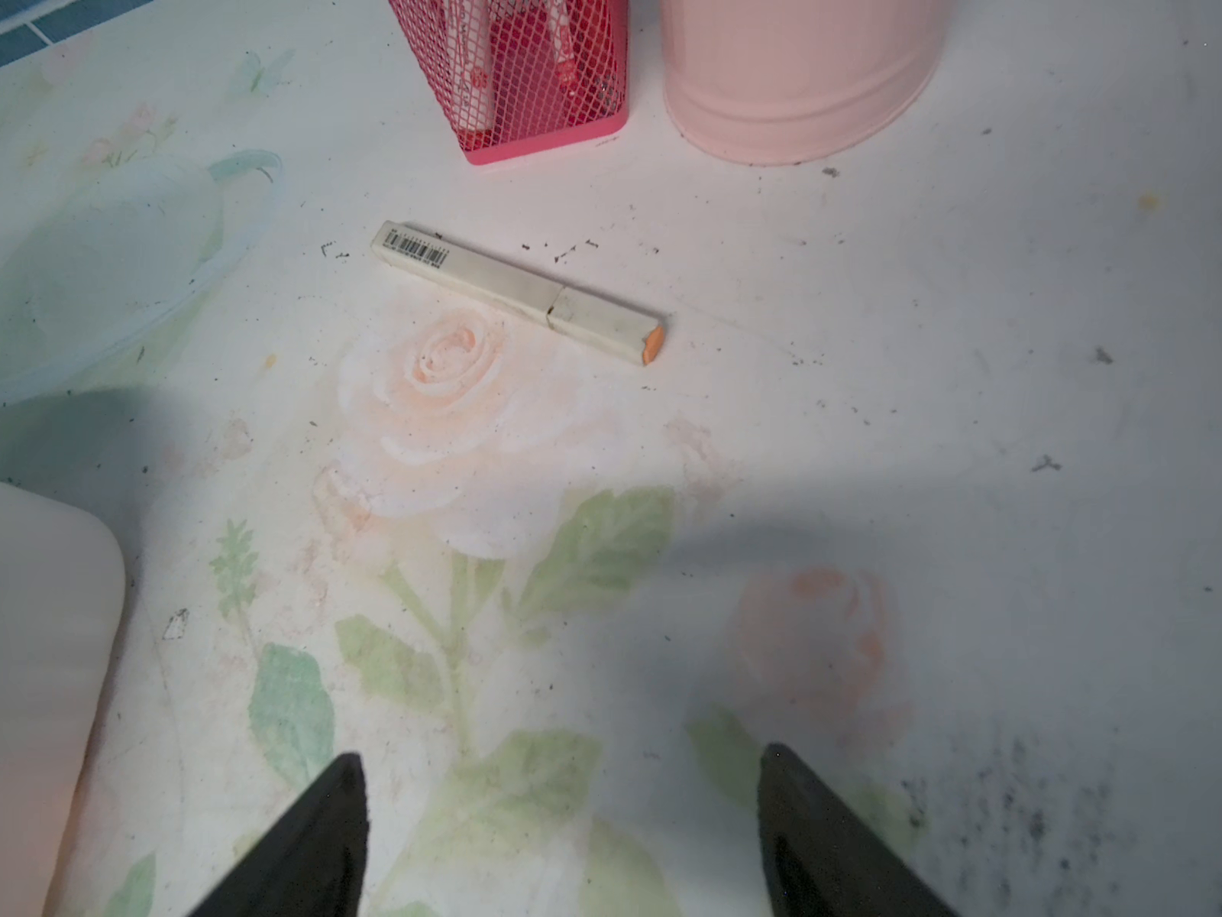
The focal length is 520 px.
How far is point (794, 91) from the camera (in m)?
0.156
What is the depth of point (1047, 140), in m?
0.154
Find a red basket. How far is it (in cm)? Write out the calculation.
Pixel: (522, 65)
Opposite edges: (428, 82), (625, 82)
Size in pixels = 625 − 428 = 197 px
True size ≈ 7.5 cm
Depth = focal length × true size / size in pixels = 520 × 7.5 / 197 = 19.8 cm
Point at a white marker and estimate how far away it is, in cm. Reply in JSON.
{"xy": [609, 326], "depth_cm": 17.1}
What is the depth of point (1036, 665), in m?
0.120
